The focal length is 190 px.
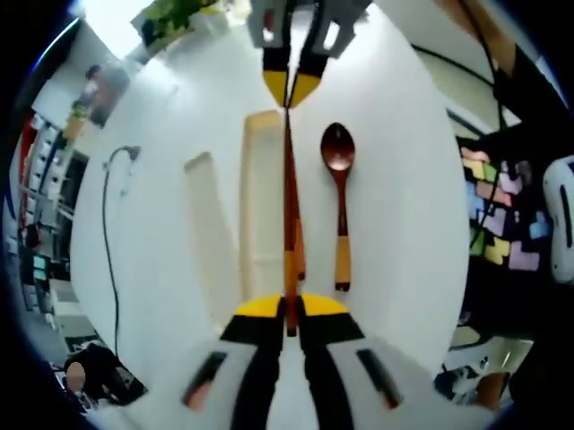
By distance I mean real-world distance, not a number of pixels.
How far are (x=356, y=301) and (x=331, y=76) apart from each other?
31.6 cm

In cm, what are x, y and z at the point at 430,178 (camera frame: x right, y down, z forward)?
(16.4, -4.0, 17.8)

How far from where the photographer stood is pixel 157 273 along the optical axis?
216mm

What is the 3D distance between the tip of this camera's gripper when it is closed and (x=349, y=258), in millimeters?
75

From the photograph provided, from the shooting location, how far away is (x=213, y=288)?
0.639 feet

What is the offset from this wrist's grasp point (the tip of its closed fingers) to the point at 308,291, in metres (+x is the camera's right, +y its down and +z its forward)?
(0.018, 0.030, 0.053)

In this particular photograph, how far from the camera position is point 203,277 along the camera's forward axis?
0.201 m

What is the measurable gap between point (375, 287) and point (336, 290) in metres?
0.040

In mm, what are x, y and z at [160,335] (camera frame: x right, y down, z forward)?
(-211, 196, 193)

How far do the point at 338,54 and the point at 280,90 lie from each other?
0.060 metres

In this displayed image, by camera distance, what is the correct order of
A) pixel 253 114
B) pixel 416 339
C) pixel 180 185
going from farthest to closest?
pixel 180 185
pixel 253 114
pixel 416 339

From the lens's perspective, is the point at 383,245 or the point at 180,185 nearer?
the point at 383,245

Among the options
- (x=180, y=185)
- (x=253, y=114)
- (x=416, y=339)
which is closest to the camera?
(x=416, y=339)

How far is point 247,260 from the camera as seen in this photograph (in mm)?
191

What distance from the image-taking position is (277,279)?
0.184 meters

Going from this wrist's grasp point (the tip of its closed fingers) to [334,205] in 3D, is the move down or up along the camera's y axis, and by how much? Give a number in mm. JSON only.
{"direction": "up", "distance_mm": 57}

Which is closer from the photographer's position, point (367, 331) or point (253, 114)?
point (367, 331)

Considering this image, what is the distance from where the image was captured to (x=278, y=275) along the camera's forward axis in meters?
0.185

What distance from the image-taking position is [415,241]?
167 millimetres

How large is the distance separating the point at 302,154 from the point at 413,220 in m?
0.147

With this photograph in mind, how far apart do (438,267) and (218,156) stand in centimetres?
30.8

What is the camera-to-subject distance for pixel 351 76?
23.3 centimetres

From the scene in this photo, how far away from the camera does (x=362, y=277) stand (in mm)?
171

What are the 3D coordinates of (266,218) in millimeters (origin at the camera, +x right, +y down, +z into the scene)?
(-28, 6, 201)

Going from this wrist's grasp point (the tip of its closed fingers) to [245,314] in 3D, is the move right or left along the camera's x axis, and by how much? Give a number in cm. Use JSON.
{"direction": "left", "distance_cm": 2.0}

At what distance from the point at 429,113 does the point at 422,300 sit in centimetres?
25.6
